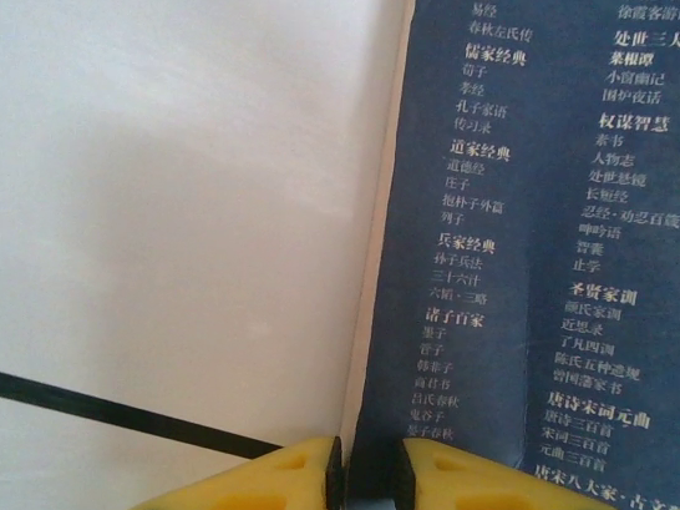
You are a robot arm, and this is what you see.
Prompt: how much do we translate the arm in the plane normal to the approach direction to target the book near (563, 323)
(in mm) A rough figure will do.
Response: right 35, up 26

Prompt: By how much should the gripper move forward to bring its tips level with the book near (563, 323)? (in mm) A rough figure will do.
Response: 8

